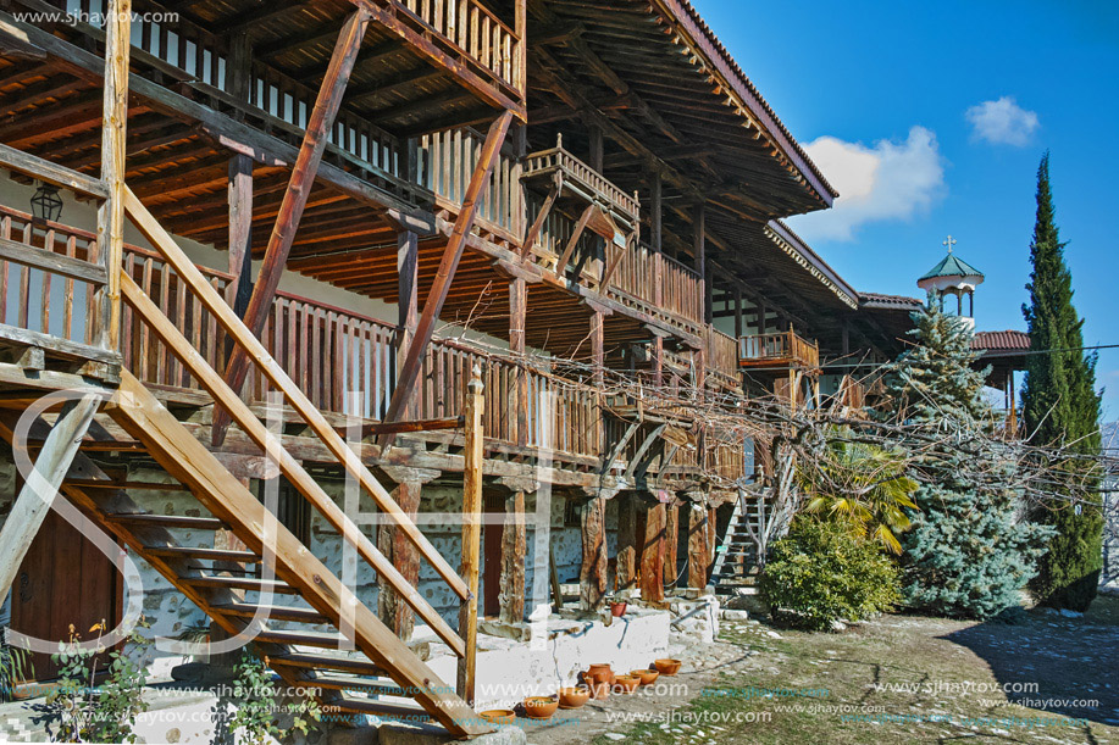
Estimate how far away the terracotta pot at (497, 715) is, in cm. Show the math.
Edges: (480, 716), (515, 716)
True span ~ 32.9 cm
Apparent span = 515 - 480 = 35 px
Focal length ~ 910 px
Distance = focal length * true span / apparent span = 910 * 32.9 / 35 = 855.4 cm
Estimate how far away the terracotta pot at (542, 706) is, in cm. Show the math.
Edges: (523, 706), (558, 705)
True span ~ 33.4 cm
Apparent span = sqrt((558 - 523)**2 + (706 - 705)**2) = 35 px
Distance = focal length * true span / apparent span = 910 * 33.4 / 35 = 868.4 cm
